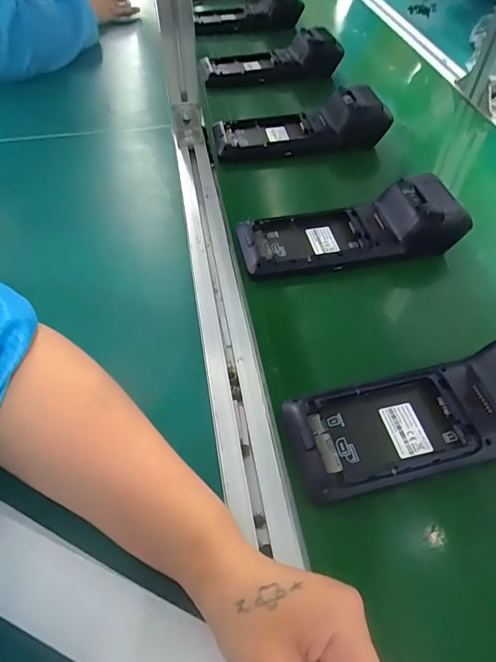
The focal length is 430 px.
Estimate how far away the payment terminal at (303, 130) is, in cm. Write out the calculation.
Edges: (213, 135), (391, 112)
True size ≈ 22.5 cm
Size in the image = √((391 − 213)² + (135 − 112)²) = 179 px
Depth = focal length × true size / size in the image = 430 × 22.5 / 179 = 54.1 cm
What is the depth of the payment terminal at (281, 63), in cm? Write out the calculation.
Edges: (198, 66), (344, 50)
True size ≈ 21.9 cm
Size in the image = √((344 − 198)² + (66 − 50)²) = 147 px
Depth = focal length × true size / size in the image = 430 × 21.9 / 147 = 64.1 cm
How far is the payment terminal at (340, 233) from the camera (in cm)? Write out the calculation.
Edges: (241, 256), (467, 211)
True size ≈ 22.9 cm
Size in the image = √((467 − 241)² + (256 − 211)²) = 230 px
Depth = focal length × true size / size in the image = 430 × 22.9 / 230 = 42.8 cm
